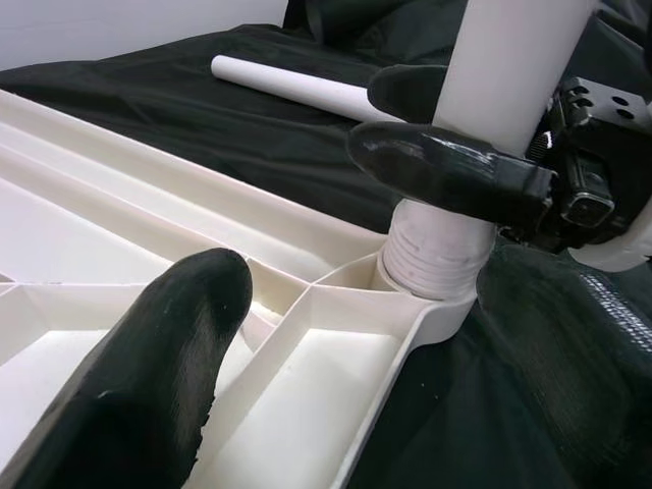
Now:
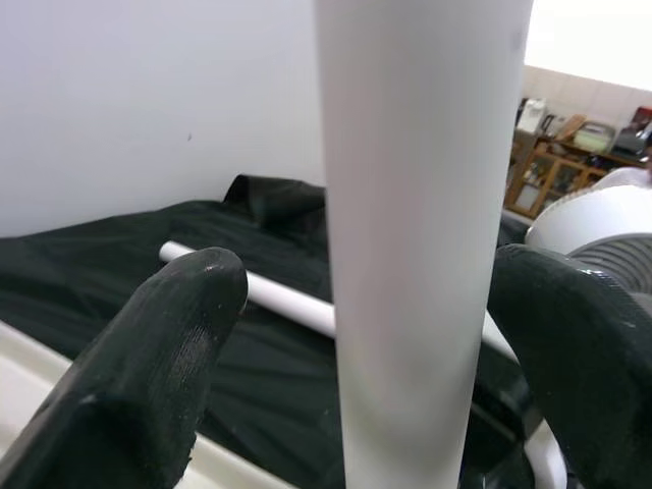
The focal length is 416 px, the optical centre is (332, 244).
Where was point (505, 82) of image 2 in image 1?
out of view
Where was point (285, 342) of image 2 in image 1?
[346, 142]
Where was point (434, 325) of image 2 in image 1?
moved
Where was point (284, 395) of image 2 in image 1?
[342, 185]
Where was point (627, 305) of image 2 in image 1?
on the gripper
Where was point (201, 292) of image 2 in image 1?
on the gripper
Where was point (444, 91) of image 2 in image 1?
out of view
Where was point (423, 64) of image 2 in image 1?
out of view
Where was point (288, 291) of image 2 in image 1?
[349, 89]
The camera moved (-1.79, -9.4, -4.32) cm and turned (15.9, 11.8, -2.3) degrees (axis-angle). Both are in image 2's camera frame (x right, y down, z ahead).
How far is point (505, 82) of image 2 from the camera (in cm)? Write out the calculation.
Same point in image 1: out of view, so can't triangulate
Depth ≈ 6.3 cm
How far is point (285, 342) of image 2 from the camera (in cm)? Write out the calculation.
Same point in image 1: (346, 142)
Lens distortion: small
Corrected for the turn = (346, 142) rotated by (-15.9, -11.8, 2.3) degrees = (262, 258)
Parallax in y = 258 - 342 = -84 px
Pixels from centre = 258 - 244 = 14 px
Depth = (focal length * move down - pixels from centre * move ahead) / parallax = (416 * (-9.4) - 14 * (-4.32)) / (-84) = (-3910.4 - (-60.48)) / (-84) = -3849.92 / (-84) = 45.8 cm
